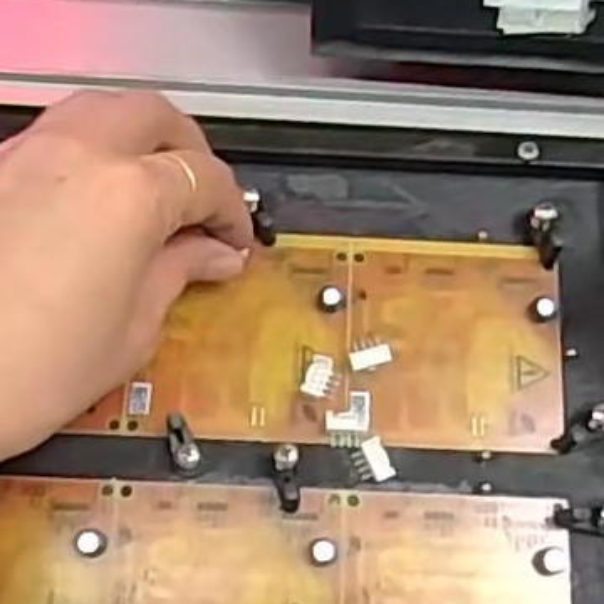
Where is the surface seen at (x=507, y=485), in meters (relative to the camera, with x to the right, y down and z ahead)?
(0.066, 0.059, 0.330)

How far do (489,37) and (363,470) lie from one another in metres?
0.145

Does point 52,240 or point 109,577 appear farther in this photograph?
point 109,577

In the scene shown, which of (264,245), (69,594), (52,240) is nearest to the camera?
(52,240)

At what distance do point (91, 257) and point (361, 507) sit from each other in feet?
0.410

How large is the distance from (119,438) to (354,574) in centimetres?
8.6

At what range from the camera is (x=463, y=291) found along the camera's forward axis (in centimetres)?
34.8

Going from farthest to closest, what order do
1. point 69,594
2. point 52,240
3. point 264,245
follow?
point 264,245, point 69,594, point 52,240

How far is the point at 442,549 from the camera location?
0.322m

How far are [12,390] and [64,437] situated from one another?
0.259ft

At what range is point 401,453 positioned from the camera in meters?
0.331

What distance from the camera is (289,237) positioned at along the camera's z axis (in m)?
0.353

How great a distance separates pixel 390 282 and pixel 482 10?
0.303 ft

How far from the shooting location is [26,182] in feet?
0.852

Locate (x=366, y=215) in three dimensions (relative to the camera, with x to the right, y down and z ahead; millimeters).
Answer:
(22, -30, 357)

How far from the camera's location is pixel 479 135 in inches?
14.09

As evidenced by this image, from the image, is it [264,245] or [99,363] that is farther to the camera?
[264,245]

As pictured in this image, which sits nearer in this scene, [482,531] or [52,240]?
[52,240]

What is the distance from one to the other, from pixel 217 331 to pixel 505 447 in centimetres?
10.2

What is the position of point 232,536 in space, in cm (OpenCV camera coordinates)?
(-2.2, 7.3, 32.2)

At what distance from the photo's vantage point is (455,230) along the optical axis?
0.354 meters

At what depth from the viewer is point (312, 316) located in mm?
344

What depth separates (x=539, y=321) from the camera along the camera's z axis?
345mm
